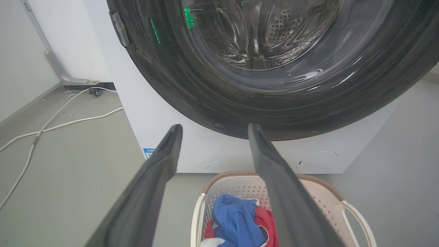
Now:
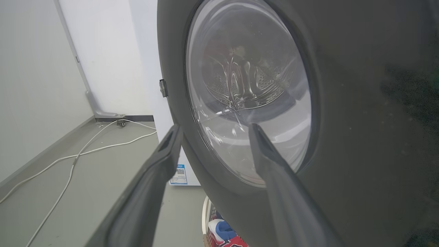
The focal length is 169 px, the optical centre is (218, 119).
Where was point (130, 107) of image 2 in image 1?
[104, 71]
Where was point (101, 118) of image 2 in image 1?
[71, 85]
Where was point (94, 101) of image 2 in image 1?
[58, 63]
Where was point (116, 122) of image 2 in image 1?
[87, 91]
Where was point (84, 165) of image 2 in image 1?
[47, 145]
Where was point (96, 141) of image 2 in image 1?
[64, 114]
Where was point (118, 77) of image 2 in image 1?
[84, 31]
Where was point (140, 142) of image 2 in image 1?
[118, 115]
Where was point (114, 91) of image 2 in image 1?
[80, 50]
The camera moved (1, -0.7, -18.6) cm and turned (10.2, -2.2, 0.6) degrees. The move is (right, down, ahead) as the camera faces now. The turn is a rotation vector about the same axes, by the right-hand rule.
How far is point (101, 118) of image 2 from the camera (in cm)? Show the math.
Match in image 1: (71, 85)
Lens distortion: too large to triangulate
Estimated depth ≈ 119.3 cm
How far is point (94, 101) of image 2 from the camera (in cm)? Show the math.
Match in image 1: (58, 63)
Lens distortion: too large to triangulate
Estimated depth ≈ 115.0 cm
